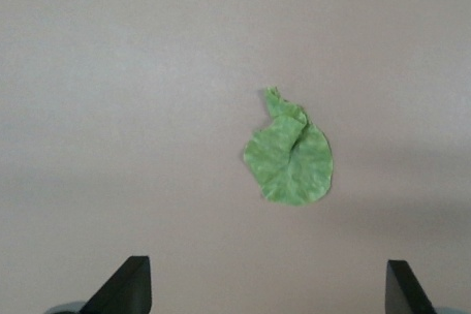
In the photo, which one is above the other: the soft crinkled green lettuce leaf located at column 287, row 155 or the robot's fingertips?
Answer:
The soft crinkled green lettuce leaf located at column 287, row 155.
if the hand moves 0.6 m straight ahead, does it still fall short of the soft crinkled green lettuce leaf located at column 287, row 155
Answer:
No.
